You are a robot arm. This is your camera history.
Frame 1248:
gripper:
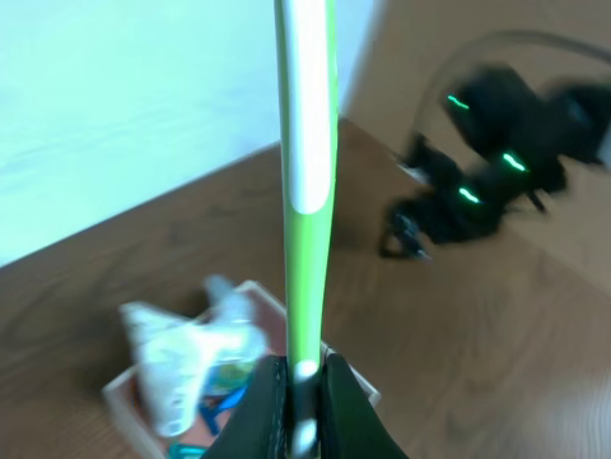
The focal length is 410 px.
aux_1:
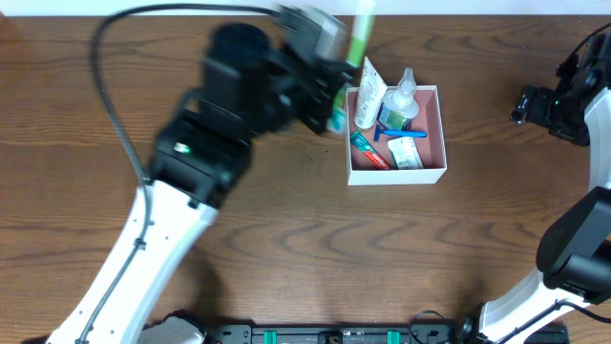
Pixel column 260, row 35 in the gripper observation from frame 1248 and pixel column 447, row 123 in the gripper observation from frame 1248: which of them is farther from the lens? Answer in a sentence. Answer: Measured from the camera, the farther of pixel column 260, row 35 in the gripper observation from frame 1248 and pixel column 447, row 123 in the gripper observation from frame 1248 is pixel column 447, row 123 in the gripper observation from frame 1248.
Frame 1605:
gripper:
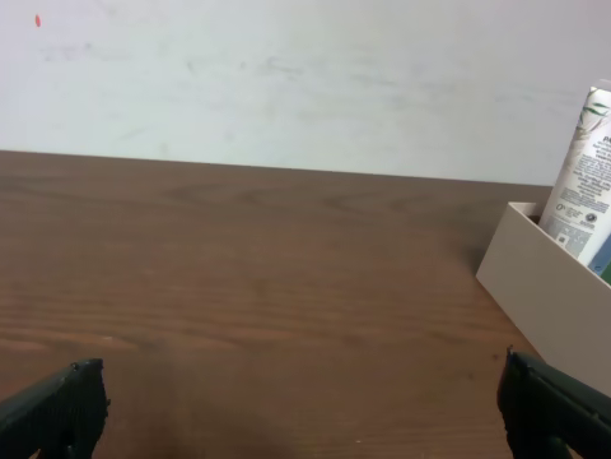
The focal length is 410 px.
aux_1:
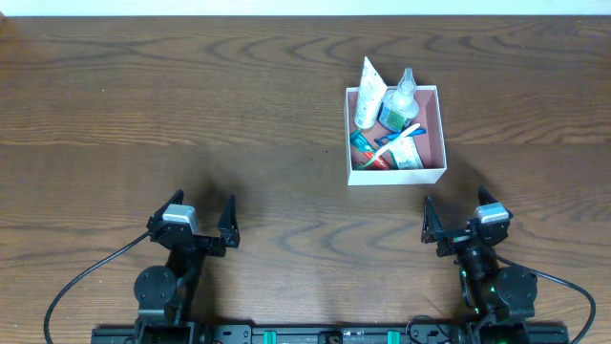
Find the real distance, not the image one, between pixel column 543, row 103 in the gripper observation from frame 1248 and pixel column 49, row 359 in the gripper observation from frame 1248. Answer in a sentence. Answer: Pixel column 49, row 359 in the gripper observation from frame 1248 lies at a distance from pixel column 543, row 103 in the gripper observation from frame 1248 of about 0.556 m.
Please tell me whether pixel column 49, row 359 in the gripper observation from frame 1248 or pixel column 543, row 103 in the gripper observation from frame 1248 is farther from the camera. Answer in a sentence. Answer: Out of pixel column 49, row 359 in the gripper observation from frame 1248 and pixel column 543, row 103 in the gripper observation from frame 1248, the one further from the camera is pixel column 49, row 359 in the gripper observation from frame 1248.
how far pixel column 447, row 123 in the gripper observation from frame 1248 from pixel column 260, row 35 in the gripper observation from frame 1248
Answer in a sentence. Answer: Going straight from pixel column 447, row 123 in the gripper observation from frame 1248 to pixel column 260, row 35 in the gripper observation from frame 1248 covers 0.414 m.
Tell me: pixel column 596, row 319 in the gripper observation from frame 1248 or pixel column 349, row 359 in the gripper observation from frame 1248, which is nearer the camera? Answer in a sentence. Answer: Between pixel column 596, row 319 in the gripper observation from frame 1248 and pixel column 349, row 359 in the gripper observation from frame 1248, the one more in the foreground is pixel column 349, row 359 in the gripper observation from frame 1248.
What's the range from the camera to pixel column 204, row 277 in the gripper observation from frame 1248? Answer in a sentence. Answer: Along the camera's viewing axis, pixel column 204, row 277 in the gripper observation from frame 1248 is 0.589 m out.
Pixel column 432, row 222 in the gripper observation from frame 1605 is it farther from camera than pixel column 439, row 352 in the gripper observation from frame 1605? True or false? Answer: True
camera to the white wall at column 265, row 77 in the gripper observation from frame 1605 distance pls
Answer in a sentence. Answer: The depth of the white wall at column 265, row 77 in the gripper observation from frame 1605 is 0.550 m.
